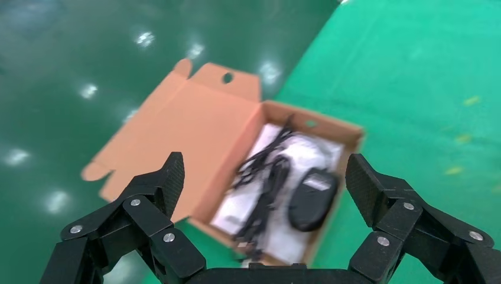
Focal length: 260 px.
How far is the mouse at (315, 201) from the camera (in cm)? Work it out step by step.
Real size ~ 5.0 cm
Opposite edges: (294, 191), (329, 208)
Apparent size = sqrt((329 - 294)**2 + (208 - 191)**2) = 39 px
Depth = focal length * real size / apparent size = 260 * 5.0 / 39 = 33.3 cm
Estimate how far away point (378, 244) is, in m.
0.08
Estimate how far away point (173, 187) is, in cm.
13.7
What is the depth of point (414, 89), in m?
0.42
